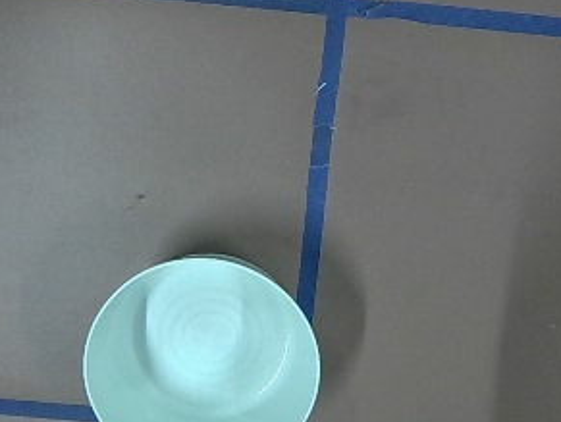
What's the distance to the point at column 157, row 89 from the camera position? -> roughly 46.7 cm
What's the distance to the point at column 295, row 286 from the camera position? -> roughly 49.2 cm
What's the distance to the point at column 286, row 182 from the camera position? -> roughly 47.8 cm
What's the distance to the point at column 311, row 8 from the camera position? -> roughly 45.5 cm
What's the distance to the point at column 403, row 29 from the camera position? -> roughly 45.6 cm
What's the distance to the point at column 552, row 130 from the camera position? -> roughly 46.7 cm
